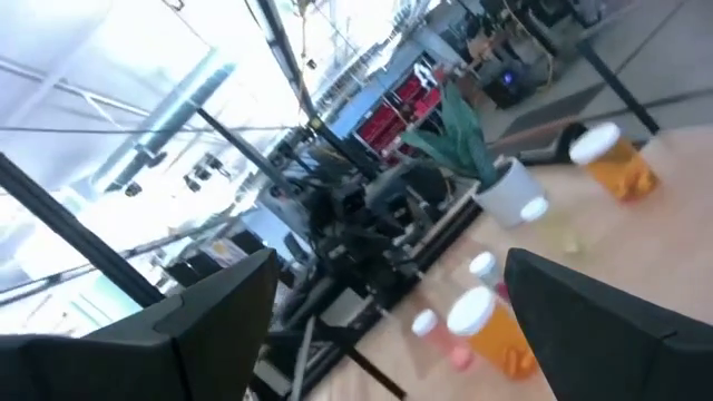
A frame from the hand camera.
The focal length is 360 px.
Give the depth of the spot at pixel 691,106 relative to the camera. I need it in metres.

1.86m

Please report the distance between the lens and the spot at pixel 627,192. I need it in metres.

0.35m

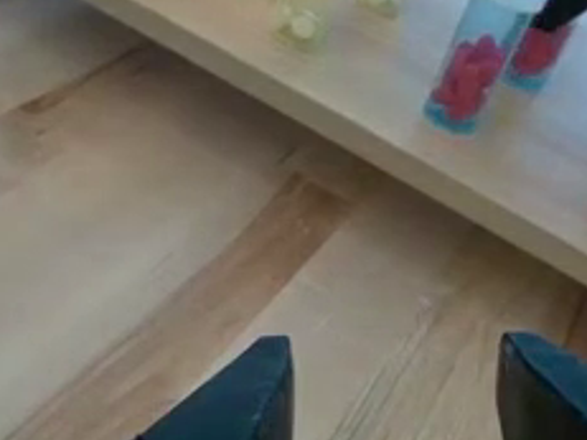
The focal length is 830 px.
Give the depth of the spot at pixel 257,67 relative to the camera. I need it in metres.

0.31m

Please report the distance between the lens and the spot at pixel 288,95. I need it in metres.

0.30m

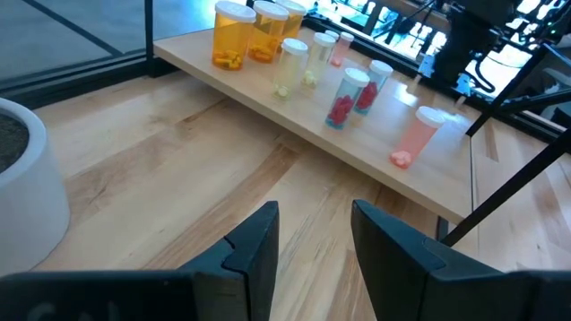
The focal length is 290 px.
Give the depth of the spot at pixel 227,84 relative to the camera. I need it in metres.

0.32m

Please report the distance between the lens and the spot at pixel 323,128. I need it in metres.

0.31m

